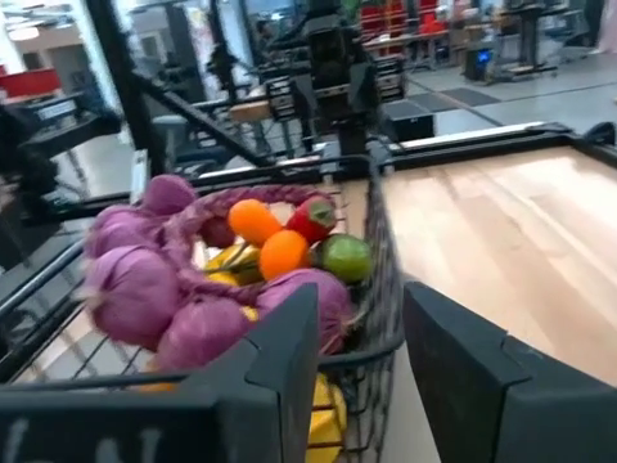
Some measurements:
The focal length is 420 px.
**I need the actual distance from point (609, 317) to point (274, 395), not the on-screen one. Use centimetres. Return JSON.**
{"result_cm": 37}

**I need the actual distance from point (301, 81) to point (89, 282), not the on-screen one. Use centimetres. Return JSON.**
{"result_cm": 40}

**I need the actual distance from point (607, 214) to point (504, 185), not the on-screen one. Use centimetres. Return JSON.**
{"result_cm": 15}

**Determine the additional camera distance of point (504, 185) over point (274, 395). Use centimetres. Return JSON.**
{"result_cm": 55}

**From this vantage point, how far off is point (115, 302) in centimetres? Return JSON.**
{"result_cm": 20}

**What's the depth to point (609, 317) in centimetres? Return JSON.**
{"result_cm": 32}

